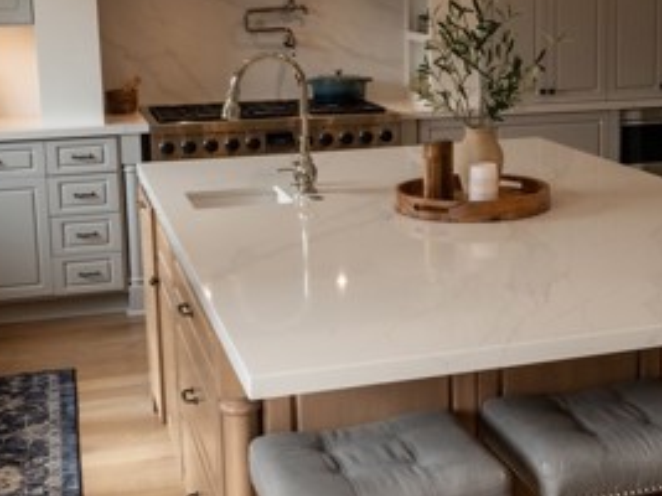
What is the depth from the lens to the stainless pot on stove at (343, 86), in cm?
537.1
